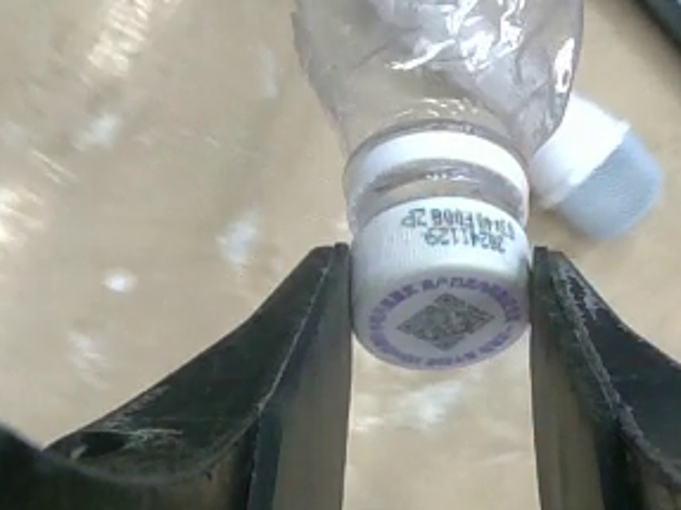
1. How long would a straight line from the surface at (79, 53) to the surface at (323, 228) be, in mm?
Around 119 mm, point to point.
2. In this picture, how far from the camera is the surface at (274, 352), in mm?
101 mm from the camera.
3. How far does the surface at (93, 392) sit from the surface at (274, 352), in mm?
Close to 280 mm.
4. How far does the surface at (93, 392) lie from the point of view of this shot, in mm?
365 mm or so.
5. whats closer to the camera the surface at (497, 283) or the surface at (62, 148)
The surface at (497, 283), by the look of it.
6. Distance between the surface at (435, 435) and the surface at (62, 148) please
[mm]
It comes to 184 mm.
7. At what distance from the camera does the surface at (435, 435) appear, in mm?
The camera is 379 mm from the surface at (435, 435).
